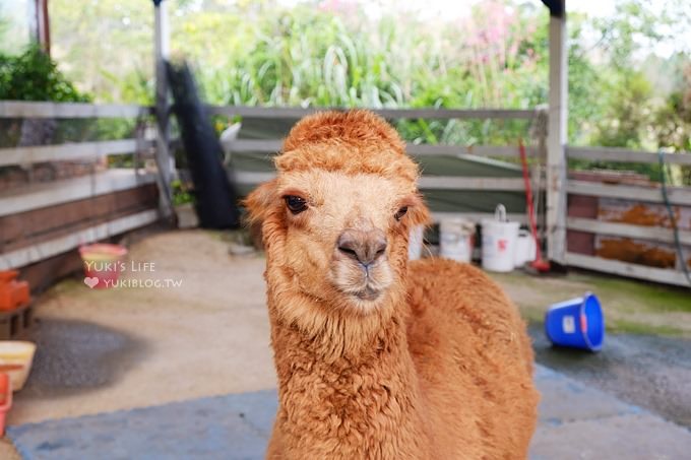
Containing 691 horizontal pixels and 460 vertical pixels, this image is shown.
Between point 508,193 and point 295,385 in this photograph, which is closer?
point 295,385

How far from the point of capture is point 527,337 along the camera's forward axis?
3.43m

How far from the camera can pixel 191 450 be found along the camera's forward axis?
149 inches

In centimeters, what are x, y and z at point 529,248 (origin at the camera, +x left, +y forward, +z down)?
(-199, 882, 20)

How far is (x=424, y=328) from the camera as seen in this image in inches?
108

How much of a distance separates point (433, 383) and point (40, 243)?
5413 mm

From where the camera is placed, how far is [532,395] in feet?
9.94

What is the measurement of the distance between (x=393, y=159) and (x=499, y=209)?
6.80 meters

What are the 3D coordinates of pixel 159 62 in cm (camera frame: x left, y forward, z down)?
(235, 1029, -211)

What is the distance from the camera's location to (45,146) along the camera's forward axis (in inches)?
290

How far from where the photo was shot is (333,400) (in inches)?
82.0

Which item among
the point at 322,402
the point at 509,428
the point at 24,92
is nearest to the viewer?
the point at 322,402

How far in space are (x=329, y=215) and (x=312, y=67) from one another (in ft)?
36.6

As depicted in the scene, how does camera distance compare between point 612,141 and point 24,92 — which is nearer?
point 24,92

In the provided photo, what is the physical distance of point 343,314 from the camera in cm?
208

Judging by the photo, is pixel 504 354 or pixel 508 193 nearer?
pixel 504 354

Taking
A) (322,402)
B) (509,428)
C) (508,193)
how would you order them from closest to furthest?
(322,402) → (509,428) → (508,193)

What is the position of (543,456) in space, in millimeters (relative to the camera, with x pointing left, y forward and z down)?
(-900, 3725, 1032)

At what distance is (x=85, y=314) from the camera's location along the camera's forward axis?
21.8 ft

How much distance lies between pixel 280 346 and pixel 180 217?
7.97 metres

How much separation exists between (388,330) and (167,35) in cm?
894

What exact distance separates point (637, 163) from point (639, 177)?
331 millimetres

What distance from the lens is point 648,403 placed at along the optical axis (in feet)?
15.8
